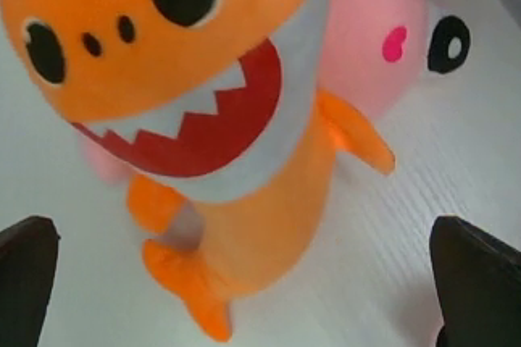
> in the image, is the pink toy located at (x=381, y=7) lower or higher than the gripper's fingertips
Higher.
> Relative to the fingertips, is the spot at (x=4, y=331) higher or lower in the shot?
Lower.
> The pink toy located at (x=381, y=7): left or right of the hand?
Right.
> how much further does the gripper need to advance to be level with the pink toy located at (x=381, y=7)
0.140 metres.
